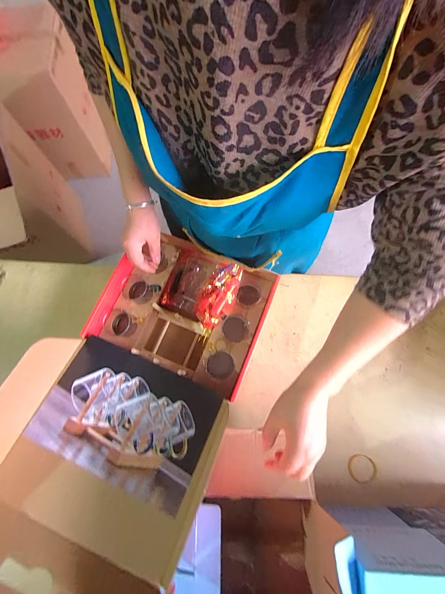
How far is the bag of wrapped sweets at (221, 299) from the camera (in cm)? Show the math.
Opposite edges: (240, 267), (203, 333)
Real size ≈ 16.2 cm
Size in the image = √((240 - 203)² + (333 - 267)²) = 76 px
Focal length ≈ 260 px
Depth = focal length · real size / size in the image = 260 · 16.2 / 76 = 55.4 cm
